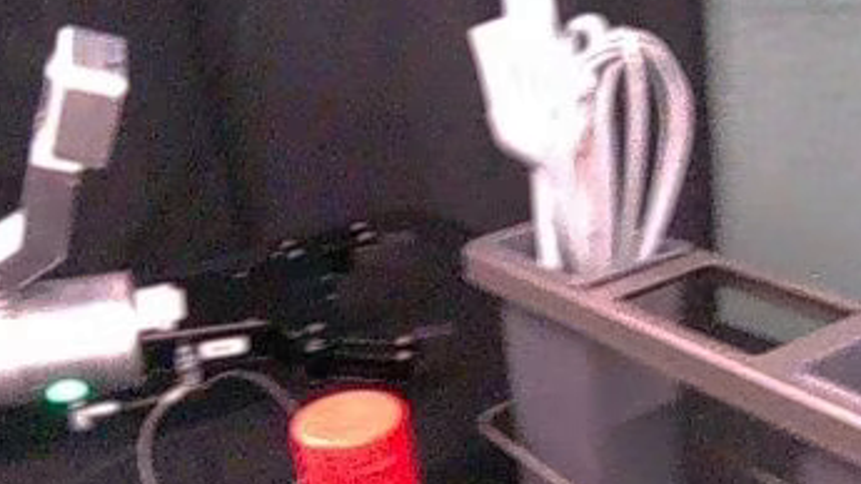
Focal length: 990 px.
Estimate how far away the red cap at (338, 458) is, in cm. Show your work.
Actual span: about 2.9 cm
Edge pixels: (296, 465), (412, 446)
Span in pixels = sqrt((412 - 296)^2 + (465 - 446)^2) = 118 px
Distance = focal length * actual span / span in pixels = 990 * 2.9 / 118 = 24.3 cm
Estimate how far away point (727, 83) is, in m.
0.978
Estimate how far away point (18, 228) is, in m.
0.413
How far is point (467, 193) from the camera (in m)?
1.008
